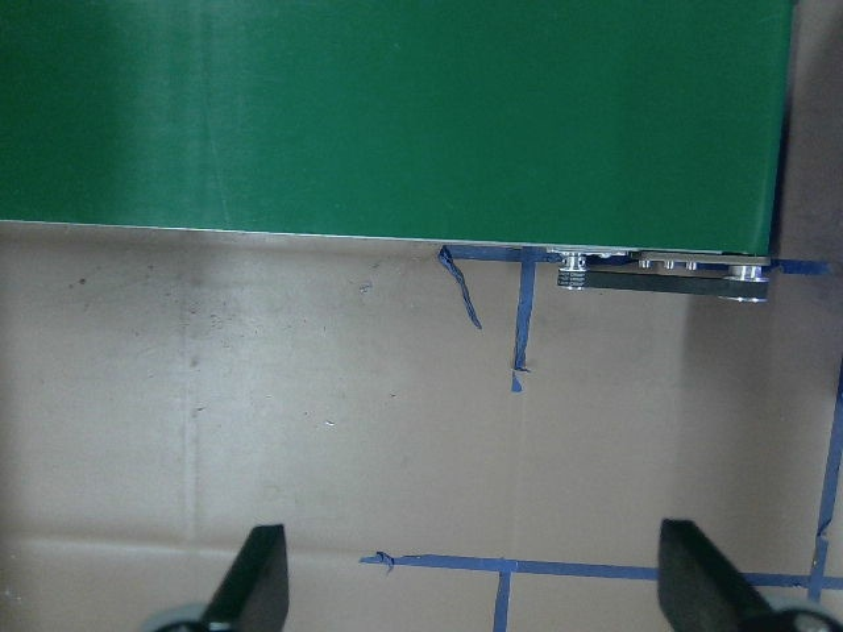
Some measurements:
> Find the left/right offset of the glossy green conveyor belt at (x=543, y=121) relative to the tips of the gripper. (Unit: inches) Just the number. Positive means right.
2
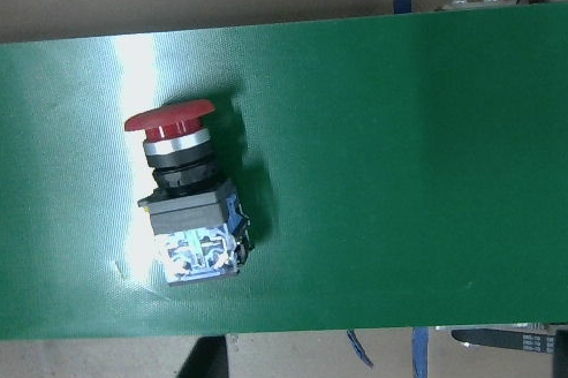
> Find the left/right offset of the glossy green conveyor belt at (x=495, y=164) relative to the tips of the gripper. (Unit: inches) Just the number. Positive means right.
2
